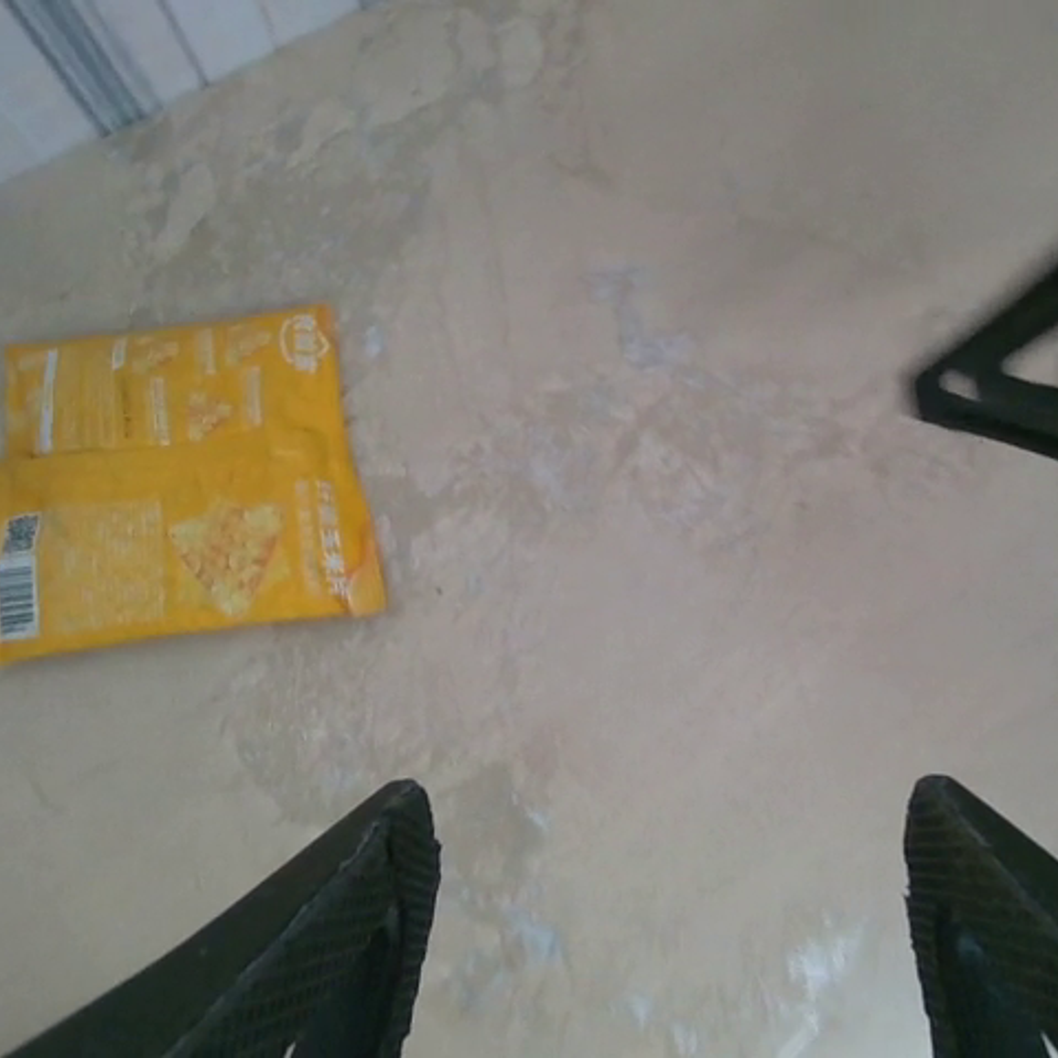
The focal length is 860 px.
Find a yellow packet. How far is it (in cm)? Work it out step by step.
Pixel: (100, 549)
Opposite edges: (149, 449), (173, 632)
Size in pixels = √((173 - 149)² + (632 - 449)²) = 185 px
Physical size ≈ 7.3 cm
Depth = focal length × physical size / size in pixels = 860 × 7.3 / 185 = 33.9 cm
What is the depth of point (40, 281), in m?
0.370
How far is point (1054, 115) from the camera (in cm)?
45.8
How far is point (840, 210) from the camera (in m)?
0.426
